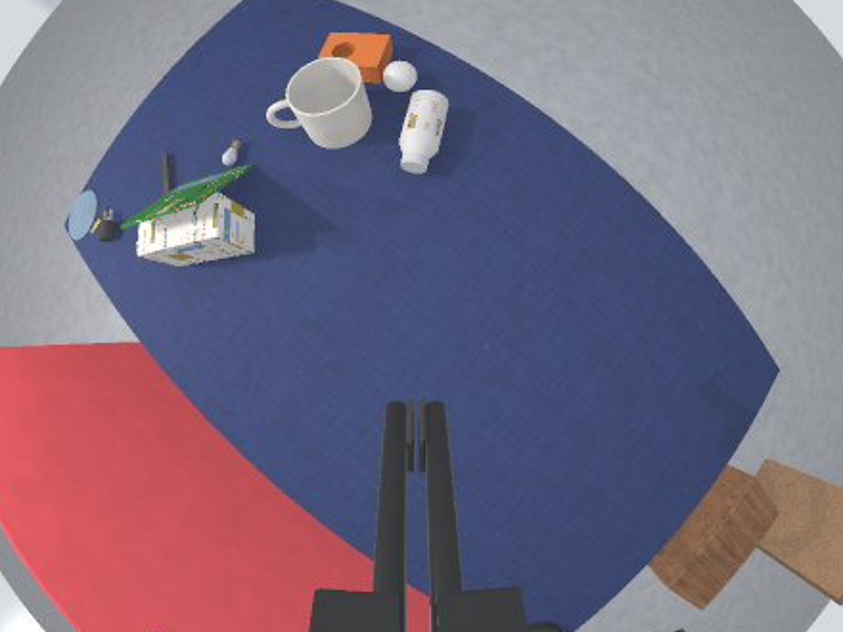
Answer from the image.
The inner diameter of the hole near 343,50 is 3.2 centimeters.
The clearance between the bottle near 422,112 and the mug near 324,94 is 4.7 centimeters.
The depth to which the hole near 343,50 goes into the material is 2.0 centimeters.
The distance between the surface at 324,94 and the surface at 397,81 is 9.9 centimeters.
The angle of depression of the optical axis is 87 deg.
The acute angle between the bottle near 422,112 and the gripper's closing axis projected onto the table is 78 deg.
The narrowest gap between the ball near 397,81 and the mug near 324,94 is 3.0 centimeters.
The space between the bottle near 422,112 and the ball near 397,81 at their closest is 2.1 centimeters.
